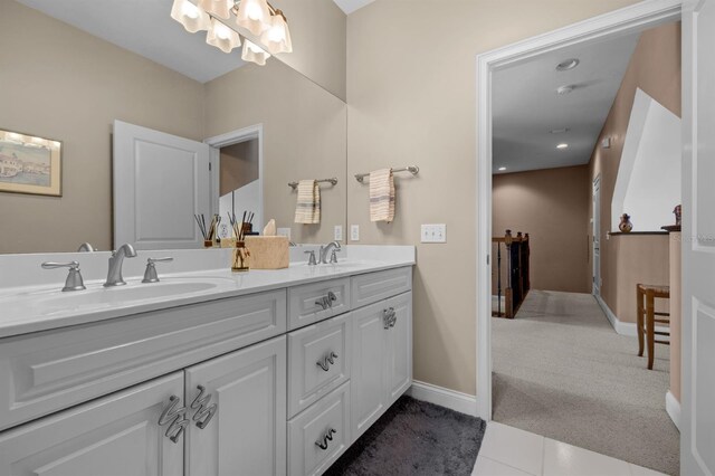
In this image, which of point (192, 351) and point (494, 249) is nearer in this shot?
point (192, 351)

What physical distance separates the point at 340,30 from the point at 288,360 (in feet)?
7.24

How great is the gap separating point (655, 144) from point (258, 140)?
358 centimetres

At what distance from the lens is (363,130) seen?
225 cm

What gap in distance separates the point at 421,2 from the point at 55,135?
2.00 meters

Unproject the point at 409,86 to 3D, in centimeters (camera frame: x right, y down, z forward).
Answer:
(32, -94, 206)

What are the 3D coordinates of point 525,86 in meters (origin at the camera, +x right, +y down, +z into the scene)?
(1.73, -1.56, 3.43)

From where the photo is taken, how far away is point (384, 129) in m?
2.15

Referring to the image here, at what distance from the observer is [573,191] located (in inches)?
267

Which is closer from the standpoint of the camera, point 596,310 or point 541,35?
point 541,35

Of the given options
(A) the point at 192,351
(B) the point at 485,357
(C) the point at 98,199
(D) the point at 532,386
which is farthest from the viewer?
(D) the point at 532,386

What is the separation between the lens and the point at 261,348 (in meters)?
1.02

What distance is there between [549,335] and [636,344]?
69cm

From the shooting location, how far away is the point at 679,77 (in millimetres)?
1699

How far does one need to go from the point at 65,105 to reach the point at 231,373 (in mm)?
1045

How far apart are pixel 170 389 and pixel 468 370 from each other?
61.8 inches

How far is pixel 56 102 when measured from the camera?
3.57 ft

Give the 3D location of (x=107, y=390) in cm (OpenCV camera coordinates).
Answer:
(-52, 32, 69)

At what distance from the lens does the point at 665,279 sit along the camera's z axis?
3.18 metres

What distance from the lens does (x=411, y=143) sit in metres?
2.05

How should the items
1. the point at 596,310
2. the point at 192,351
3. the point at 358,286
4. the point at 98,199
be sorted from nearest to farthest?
the point at 192,351
the point at 98,199
the point at 358,286
the point at 596,310

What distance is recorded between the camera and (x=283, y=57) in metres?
1.93

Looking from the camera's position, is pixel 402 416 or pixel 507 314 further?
pixel 507 314
